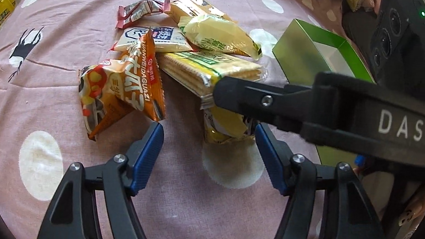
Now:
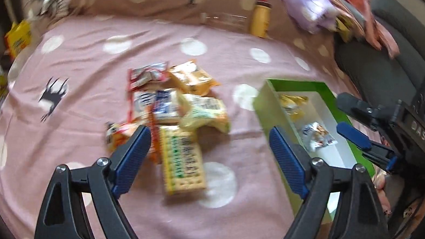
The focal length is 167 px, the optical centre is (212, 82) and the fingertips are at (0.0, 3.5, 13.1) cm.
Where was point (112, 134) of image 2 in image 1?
[85, 75]
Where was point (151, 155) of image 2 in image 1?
[146, 106]
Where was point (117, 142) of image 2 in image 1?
[94, 89]
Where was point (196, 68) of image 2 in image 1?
[205, 2]
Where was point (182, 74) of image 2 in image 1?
[187, 6]
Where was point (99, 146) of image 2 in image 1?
[71, 103]
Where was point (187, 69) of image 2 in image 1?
[194, 2]
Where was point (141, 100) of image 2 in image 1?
[134, 33]
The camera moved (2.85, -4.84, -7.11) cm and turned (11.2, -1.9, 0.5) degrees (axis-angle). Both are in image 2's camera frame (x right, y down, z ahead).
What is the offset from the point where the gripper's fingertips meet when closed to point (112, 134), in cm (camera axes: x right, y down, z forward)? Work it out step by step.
Match in image 1: (85, 75)
Lens distortion: too large to triangulate
Depth by eye ≈ 17.8 cm
Right of the camera ≈ -12.7 cm
Down from the camera ≈ 6.6 cm
Offset = (right, down, depth) - fingertips = (-12.7, 6.6, 17.8) - (0.0, 3.5, 13.1) = (-12.7, 3.1, 4.7) cm
Is that point where the fingertips would close? no
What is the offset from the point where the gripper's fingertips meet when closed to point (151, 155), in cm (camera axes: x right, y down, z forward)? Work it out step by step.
Match in image 1: (146, 106)
Lens distortion: too large to triangulate
Depth by eye ≈ 18.2 cm
Right of the camera ≈ -7.5 cm
Down from the camera ≈ 9.0 cm
Offset = (right, down, depth) - fingertips = (-7.5, 9.0, 18.2) - (0.0, 3.5, 13.1) = (-7.5, 5.5, 5.1) cm
Is that point where the fingertips would close? no
